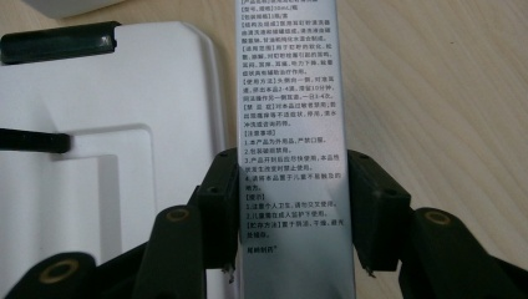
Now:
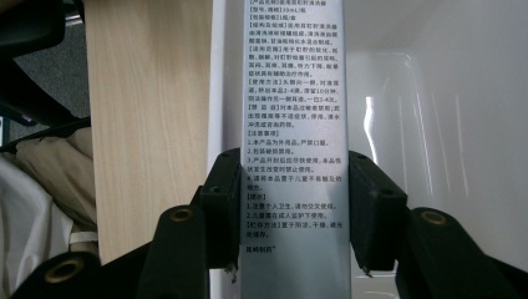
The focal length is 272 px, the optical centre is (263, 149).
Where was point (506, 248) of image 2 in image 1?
out of view
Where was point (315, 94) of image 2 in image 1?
moved
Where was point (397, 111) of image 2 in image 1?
out of view
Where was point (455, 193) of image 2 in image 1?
out of view
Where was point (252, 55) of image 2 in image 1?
moved
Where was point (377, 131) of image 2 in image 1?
out of view
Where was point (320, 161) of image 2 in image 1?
moved
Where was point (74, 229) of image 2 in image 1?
out of view
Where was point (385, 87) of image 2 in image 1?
out of view
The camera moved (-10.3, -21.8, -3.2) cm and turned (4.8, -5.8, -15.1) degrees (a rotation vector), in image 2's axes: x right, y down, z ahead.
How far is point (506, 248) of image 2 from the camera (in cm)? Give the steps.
Same point in image 1: out of view, so can't triangulate
Depth ~ 23.0 cm
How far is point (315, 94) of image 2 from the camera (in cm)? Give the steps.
Same point in image 1: it moved, so can't triangulate
Depth ~ 8.6 cm
